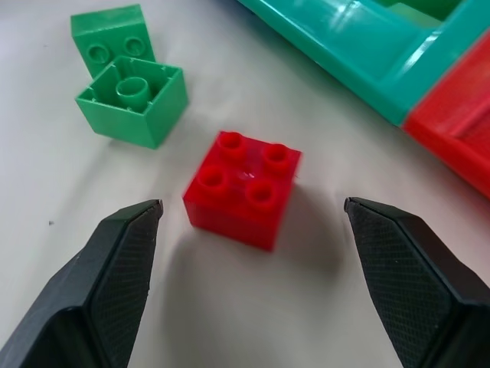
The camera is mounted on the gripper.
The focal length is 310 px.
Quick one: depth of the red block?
Roughly 10 centimeters.

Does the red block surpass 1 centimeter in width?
yes

